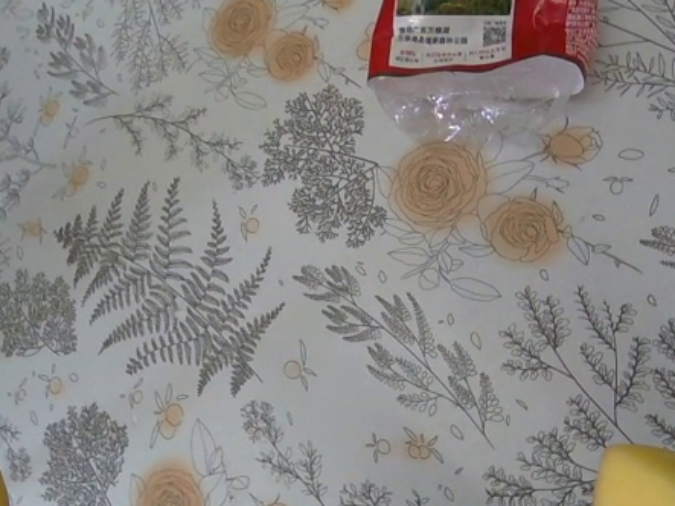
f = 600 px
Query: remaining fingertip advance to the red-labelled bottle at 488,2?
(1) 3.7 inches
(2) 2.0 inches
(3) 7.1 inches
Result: (3)
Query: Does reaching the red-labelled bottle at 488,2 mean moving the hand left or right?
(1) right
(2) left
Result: (1)
